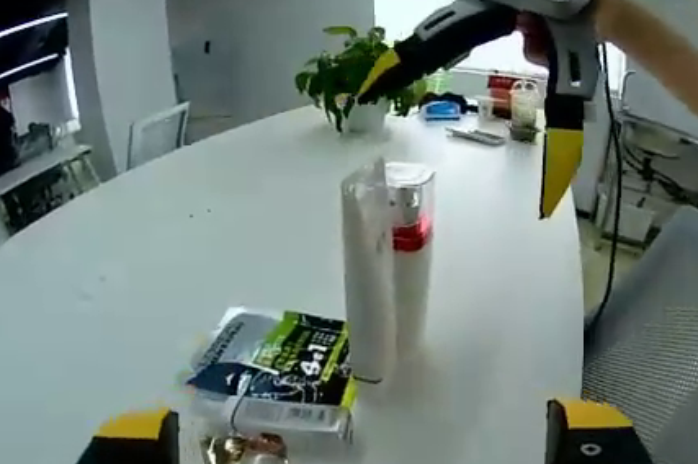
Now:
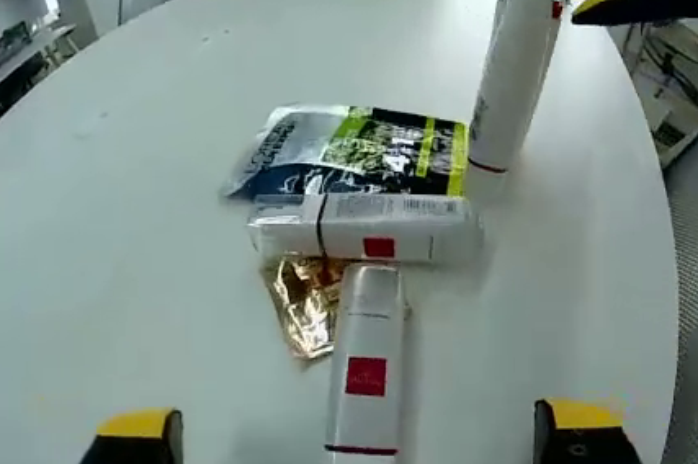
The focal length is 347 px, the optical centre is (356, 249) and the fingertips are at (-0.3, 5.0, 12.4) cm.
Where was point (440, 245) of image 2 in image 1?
[314, 443]
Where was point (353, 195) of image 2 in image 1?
[259, 399]
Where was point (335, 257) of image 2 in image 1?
[248, 439]
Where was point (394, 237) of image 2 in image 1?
[281, 434]
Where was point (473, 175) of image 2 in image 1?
[358, 383]
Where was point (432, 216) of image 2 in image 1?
[306, 422]
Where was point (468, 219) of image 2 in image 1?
[334, 426]
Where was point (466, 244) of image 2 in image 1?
[332, 443]
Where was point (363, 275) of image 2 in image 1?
[259, 458]
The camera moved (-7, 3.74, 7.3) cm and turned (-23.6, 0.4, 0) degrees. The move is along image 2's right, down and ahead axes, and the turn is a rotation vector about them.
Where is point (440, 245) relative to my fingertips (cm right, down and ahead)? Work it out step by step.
Same point in image 1: (314, 443)
Lens distortion: large, but it mostly cancels out here
Corrected for the turn = (314, 443) rotated by (23.6, -0.4, 0) degrees = (317, 283)
Shift in x = 317 - 440 = -123 px
Pixels from centre = 317 - 356 = -39 px
Depth = (focal length · move right - pixels from centre · move ahead) / shift = (347 · (-7) - (-39) · 7.3) / (-123) = (-2429 - (-284.7)) / (-123) = -2144.3 / (-123) = 17.4 cm
Right of the camera = (x - centre x) · depth / focal length = (440 - 356) · 17.4 / 347 = 4.2 cm
Down from the camera = (y - centre y) · depth / focal length = (245 - 249) · 17.4 / 347 = -0.2 cm
From the fingertips = (right, down, depth) - fingertips = (4.2, -0.2, 17.4) - (-0.3, 5.0, 12.4) = (4.5, -5.2, 5.0) cm
Would the fingertips close on that exact spot? no
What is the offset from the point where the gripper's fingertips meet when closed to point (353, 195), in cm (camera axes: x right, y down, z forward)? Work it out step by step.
Same point in image 1: (259, 399)
Lens distortion: too large to triangulate
Depth ≈ 17.7 cm
Right of the camera = (x - centre x) · depth / focal length = (353 - 356) · 17.7 / 347 = -0.2 cm
Down from the camera = (y - centre y) · depth / focal length = (195 - 249) · 17.7 / 347 = -2.8 cm
From the fingertips = (right, down, depth) - fingertips = (-0.2, -2.8, 17.7) - (-0.3, 5.0, 12.4) = (0.1, -7.8, 5.3) cm
Would the fingertips close on that exact spot? no
